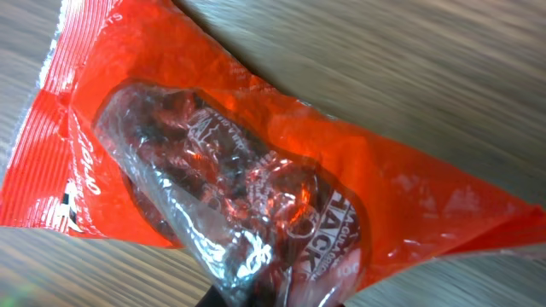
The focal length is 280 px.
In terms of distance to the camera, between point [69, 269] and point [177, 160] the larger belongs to point [69, 269].
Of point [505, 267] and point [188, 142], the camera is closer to point [188, 142].
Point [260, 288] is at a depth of 66 mm.
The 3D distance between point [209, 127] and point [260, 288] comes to 48 mm.
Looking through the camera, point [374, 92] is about 104 mm away.
